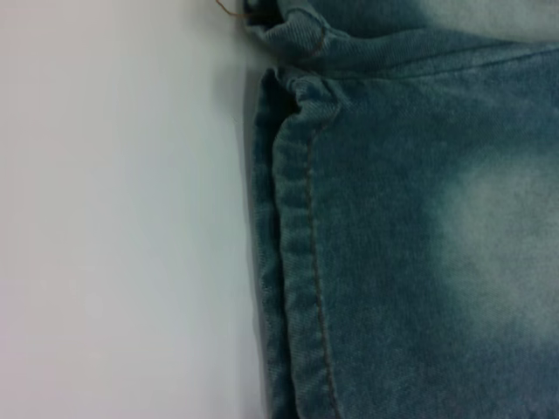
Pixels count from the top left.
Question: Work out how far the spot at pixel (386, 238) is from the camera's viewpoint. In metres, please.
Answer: 0.226 m

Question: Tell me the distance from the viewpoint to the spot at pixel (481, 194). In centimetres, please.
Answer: 26.4 cm

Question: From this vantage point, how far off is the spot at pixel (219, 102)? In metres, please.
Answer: 0.190 m

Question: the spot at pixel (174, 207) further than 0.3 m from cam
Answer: No

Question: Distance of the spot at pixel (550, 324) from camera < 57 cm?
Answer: Yes

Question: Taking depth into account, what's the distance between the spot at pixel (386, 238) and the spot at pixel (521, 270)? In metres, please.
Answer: 0.095 m

